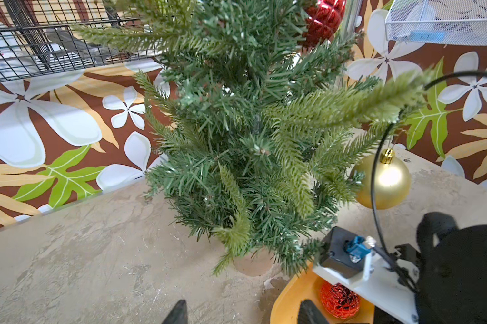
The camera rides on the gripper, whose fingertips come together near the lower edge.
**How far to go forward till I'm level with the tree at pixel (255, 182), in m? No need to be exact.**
0.12

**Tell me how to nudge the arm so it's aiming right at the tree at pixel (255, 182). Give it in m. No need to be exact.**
0.01 right, 0.00 up

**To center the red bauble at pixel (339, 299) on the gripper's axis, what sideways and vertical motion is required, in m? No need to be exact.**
0.13 right, 0.18 down

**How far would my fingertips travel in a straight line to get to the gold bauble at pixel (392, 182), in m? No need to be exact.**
0.20

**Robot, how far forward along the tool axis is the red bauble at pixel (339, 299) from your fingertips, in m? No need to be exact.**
0.14

